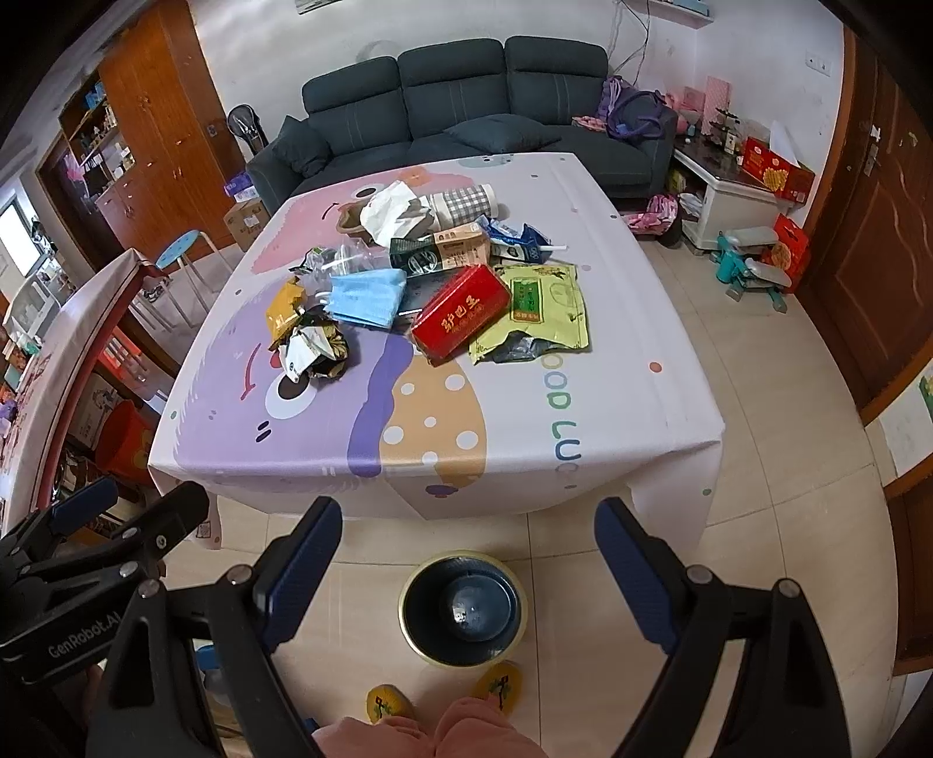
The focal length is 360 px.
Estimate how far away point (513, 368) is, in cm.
32.1
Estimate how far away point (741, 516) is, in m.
0.768
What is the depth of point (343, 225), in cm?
44.4
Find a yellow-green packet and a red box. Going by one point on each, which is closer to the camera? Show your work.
Yellow-green packet: at (546, 316), depth: about 32.5 cm
Red box: at (474, 295), depth: about 29.4 cm
Comparison: 29.4 < 32.5
Answer: red box
